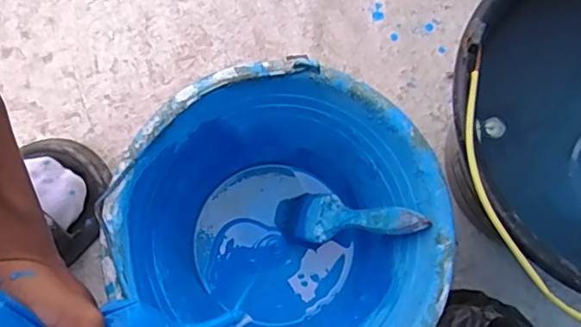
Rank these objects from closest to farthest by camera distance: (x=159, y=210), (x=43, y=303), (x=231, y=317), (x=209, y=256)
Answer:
1. (x=43, y=303)
2. (x=231, y=317)
3. (x=159, y=210)
4. (x=209, y=256)

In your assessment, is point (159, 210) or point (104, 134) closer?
point (159, 210)

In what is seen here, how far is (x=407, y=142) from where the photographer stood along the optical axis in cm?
41.6

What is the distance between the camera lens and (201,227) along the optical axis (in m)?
0.536

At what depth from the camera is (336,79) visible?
1.374ft

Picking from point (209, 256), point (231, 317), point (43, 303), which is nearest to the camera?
point (43, 303)

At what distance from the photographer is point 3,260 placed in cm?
28.7

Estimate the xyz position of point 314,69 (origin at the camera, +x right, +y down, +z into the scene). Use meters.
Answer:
(0.018, -0.072, 0.414)

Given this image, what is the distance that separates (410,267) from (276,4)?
1.101ft

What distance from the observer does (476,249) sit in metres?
0.556

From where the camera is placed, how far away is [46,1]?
603 mm

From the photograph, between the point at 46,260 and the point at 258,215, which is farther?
the point at 258,215

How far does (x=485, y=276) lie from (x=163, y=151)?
0.345 m

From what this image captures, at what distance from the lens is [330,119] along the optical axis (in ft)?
1.499

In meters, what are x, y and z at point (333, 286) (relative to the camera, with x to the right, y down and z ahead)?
(0.041, 0.120, 0.526)

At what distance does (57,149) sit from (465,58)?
0.387 m

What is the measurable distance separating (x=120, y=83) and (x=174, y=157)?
190mm

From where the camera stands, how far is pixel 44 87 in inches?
22.83

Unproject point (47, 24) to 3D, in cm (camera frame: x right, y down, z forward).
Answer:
(-26.6, -15.3, 59.7)

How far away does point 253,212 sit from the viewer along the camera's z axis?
545 millimetres

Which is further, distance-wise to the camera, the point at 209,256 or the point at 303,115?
the point at 209,256

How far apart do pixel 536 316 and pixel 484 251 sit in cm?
7.9

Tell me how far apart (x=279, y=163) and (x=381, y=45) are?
178 mm
